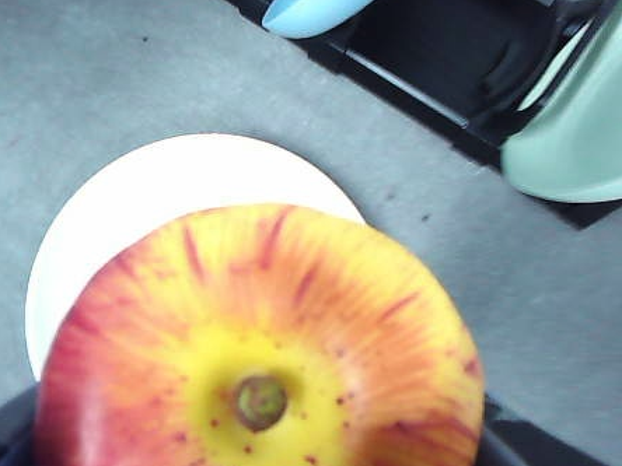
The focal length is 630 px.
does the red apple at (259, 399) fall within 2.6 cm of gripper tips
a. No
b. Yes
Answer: a
